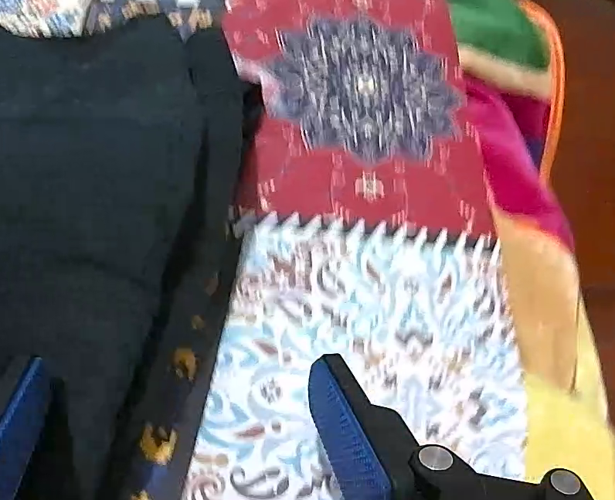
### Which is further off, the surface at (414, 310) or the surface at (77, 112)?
surface at (414, 310)

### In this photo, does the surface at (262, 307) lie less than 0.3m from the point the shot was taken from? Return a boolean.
true

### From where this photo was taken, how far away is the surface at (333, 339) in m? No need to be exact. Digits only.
0.18

